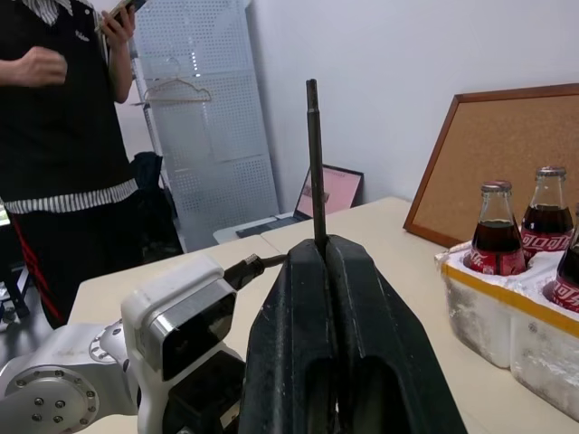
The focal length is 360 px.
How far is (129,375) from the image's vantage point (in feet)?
0.657

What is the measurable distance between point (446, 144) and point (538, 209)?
327 millimetres

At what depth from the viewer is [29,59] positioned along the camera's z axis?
75.2 cm

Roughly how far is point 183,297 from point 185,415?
5.9 centimetres

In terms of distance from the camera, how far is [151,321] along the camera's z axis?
14.3 cm

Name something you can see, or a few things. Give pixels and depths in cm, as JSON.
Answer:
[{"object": "person", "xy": [64, 136], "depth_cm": 88.0}]

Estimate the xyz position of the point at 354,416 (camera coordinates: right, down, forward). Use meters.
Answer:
(0.012, 0.035, 0.062)

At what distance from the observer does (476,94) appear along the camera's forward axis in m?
0.633

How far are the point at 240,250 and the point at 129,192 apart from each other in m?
0.464

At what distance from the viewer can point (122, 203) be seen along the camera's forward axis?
1000 millimetres

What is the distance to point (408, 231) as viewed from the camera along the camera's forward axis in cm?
69.3

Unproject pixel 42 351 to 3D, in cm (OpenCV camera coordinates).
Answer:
(-15.6, 8.6, 22.5)

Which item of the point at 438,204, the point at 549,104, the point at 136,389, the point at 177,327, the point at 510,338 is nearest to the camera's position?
the point at 177,327

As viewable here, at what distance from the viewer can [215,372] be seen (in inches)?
6.91

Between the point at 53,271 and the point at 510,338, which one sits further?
the point at 53,271

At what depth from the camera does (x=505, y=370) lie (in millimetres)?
361

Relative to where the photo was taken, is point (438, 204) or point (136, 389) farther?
point (438, 204)

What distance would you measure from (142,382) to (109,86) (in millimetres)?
983
